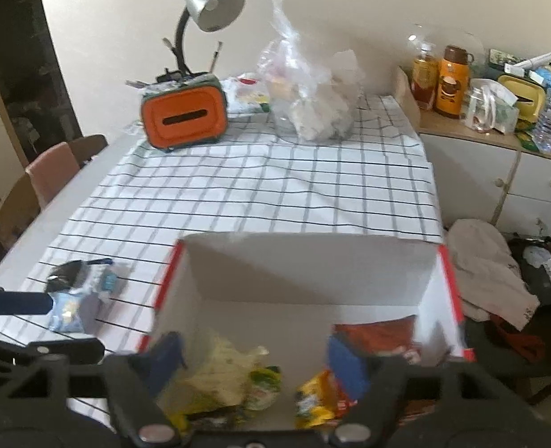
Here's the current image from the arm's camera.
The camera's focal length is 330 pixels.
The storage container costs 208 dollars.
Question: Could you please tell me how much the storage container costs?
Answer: The storage container costs 208 dollars.

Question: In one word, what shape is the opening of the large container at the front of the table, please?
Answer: Rectangular

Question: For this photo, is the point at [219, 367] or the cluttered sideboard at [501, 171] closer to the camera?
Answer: the point at [219, 367]

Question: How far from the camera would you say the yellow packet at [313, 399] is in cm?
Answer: 26.4 cm

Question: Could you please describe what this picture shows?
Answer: A white open box with red edges holds several packets on a table with a checked cloth, with a lamp, a clear plastic bag and a cabinet topped with jars behind it.

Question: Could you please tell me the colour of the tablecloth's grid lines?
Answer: Black or dark

